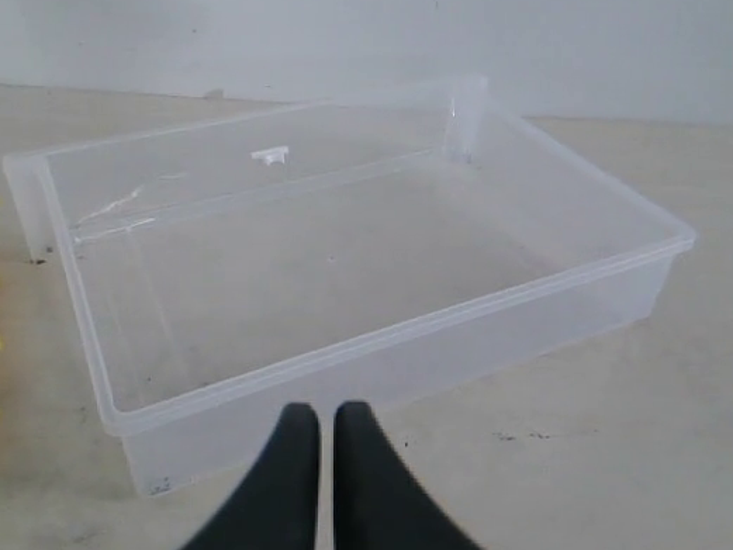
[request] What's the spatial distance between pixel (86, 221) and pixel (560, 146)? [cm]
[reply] Around 32.0 centimeters, point to point.
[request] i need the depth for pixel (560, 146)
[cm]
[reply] Maybe 45.7 centimeters.
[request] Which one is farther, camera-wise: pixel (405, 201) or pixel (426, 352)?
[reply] Pixel (405, 201) is deeper.
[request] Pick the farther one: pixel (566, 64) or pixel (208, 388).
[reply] Pixel (566, 64) is farther.
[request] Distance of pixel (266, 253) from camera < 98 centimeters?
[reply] Yes.
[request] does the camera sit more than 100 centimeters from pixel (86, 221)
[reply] No.
